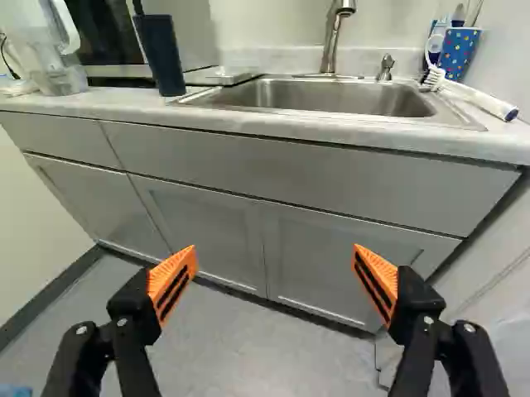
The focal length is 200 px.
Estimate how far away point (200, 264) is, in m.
0.874
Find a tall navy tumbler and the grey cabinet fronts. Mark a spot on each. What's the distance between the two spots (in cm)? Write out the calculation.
Tall navy tumbler: pixel (161, 56), depth ≈ 47.4 cm
Grey cabinet fronts: pixel (331, 252), depth ≈ 55.2 cm
Offset across the image ≈ 66.0 cm
Depth offset = 55.2 - 47.4 = 7.8 cm
Total distance = √(offset across the image² + depth offset²) = √(66.0² + 7.8²) = 66.5 cm
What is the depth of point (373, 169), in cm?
36.9
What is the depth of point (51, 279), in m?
0.963
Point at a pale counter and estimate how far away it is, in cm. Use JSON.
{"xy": [273, 126], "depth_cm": 37.8}
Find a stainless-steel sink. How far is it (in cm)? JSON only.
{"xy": [315, 97], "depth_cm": 74.0}
